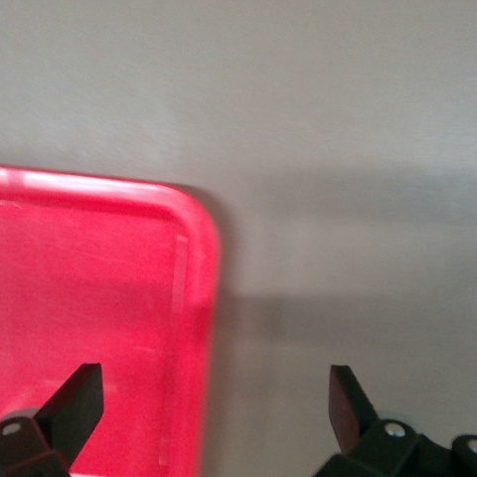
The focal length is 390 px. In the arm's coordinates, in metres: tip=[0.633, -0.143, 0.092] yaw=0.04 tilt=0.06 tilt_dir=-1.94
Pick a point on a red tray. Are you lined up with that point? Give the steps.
Red tray: pixel (203, 298)
Where the gripper would land: (228, 314)
Gap right in the image ~ -0.012 m
Gap up in the image ~ 0.021 m
Image right, in the arm's axes = (cos(yaw), sin(yaw)) = (cos(0.04), sin(0.04)) = (0.999, 0.040)
Image up, in the arm's axes = (-sin(yaw), cos(yaw)) = (-0.040, 0.999)
Move = gap right * image right + gap up * image up = -0.012 * (0.999, 0.040) + 0.021 * (-0.040, 0.999) = (-0.013, 0.020) m
New position = tip + move = (0.633, -0.143) + (-0.013, 0.020) = (0.620, -0.123) m
Distance to move = sqrt((-0.013)**2 + 0.020**2) = 0.024 m
Lined up (within 0.02 m)? 0.024 >= 0.02, so no
